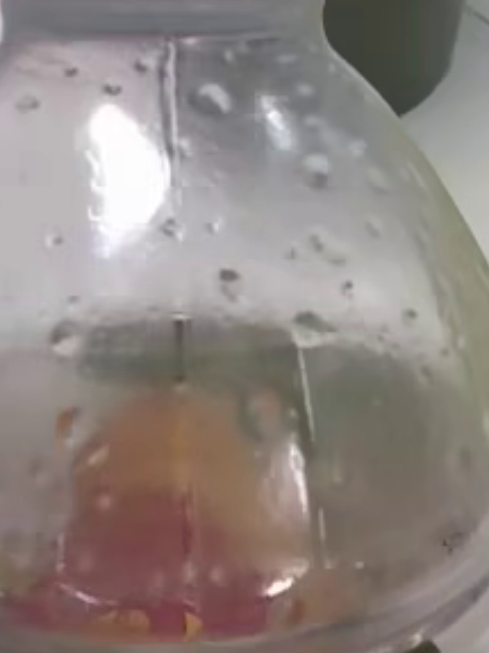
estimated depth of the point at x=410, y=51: 47.9 cm
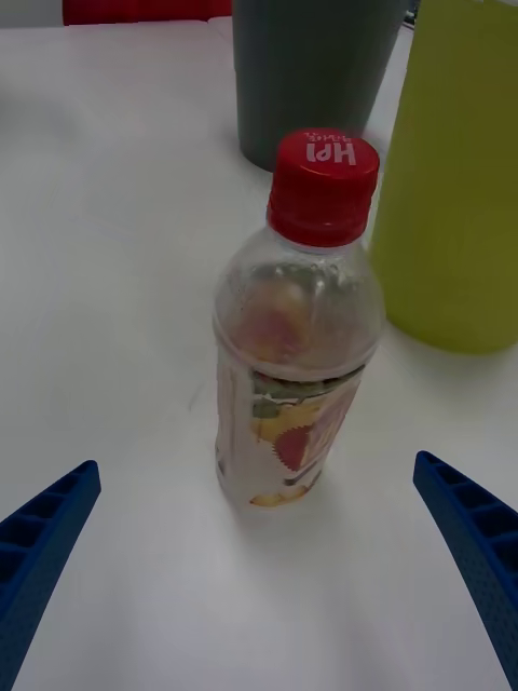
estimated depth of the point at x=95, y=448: 26.7 cm
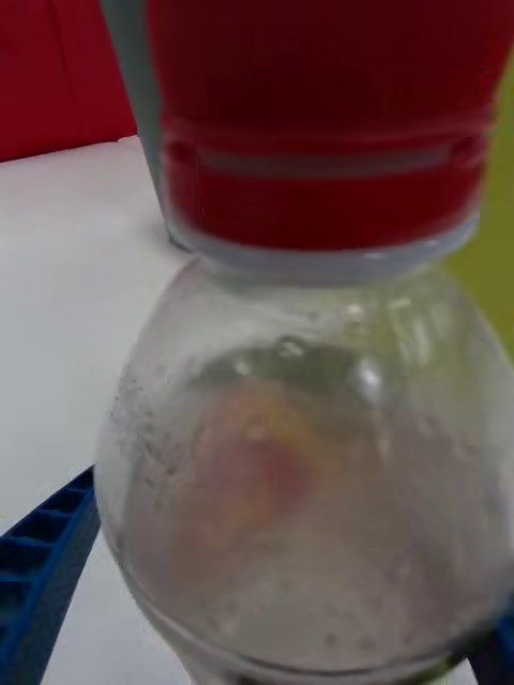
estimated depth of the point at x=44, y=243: 50.9 cm
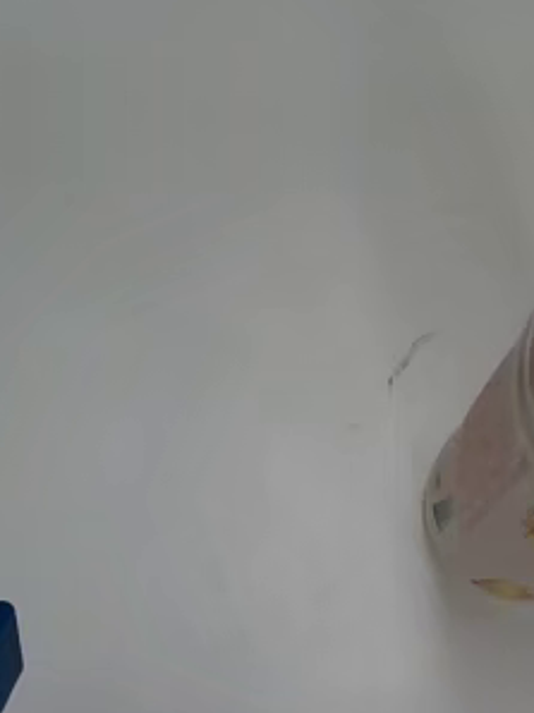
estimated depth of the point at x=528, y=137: 38.8 cm
